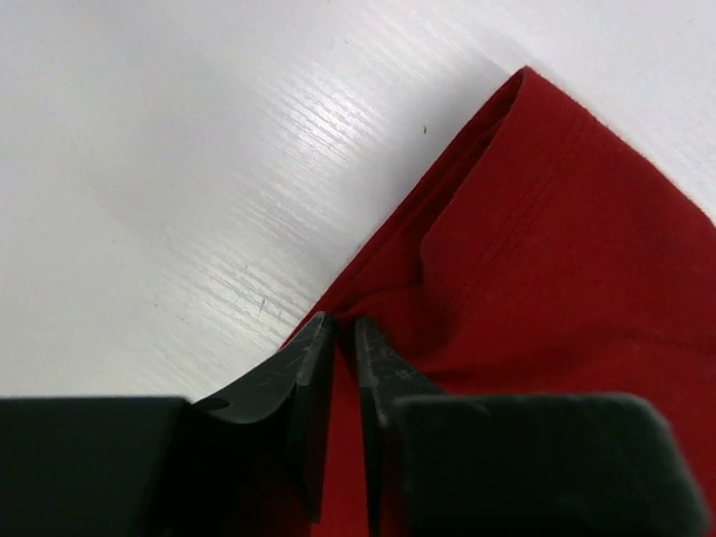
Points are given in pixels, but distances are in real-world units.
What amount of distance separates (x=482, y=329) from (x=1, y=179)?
6.97 inches

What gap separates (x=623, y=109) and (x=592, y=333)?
0.072 meters

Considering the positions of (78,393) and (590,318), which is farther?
(78,393)

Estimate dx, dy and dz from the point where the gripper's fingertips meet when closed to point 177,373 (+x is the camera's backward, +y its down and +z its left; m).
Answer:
(-0.019, 0.022, 0.065)

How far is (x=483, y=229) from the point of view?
5.27 inches

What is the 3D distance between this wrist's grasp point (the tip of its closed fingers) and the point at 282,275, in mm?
28

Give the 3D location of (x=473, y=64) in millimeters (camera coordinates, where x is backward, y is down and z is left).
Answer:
(-138, -67, -36)

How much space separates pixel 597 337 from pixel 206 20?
0.531ft

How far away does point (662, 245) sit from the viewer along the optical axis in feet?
0.428

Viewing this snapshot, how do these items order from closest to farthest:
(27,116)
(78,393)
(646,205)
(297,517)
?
(297,517)
(646,205)
(27,116)
(78,393)

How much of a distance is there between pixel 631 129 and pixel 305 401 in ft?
0.430

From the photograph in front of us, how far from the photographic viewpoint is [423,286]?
144 millimetres

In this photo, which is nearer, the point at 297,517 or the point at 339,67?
the point at 297,517

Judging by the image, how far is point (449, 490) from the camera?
30 mm

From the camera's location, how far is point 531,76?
0.126m

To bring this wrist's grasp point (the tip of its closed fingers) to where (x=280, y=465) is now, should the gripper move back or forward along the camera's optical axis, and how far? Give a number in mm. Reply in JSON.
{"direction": "back", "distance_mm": 83}

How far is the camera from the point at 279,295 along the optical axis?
15.9 centimetres

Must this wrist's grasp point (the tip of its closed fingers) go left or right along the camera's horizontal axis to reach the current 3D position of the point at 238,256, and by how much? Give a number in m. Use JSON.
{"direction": "left", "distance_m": 0.038}

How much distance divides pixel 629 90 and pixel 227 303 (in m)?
0.152

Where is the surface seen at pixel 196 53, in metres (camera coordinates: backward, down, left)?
(-0.143, -0.073, 0.054)

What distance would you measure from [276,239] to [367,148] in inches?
1.75

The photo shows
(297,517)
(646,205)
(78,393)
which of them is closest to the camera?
(297,517)

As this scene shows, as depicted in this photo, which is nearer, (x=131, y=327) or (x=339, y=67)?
(x=339, y=67)

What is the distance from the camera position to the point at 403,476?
34 millimetres

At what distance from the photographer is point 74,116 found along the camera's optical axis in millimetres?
150

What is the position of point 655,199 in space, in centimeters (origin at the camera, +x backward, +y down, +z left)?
(-12.8, -2.2, -8.7)

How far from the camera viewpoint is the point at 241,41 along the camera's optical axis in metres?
0.141
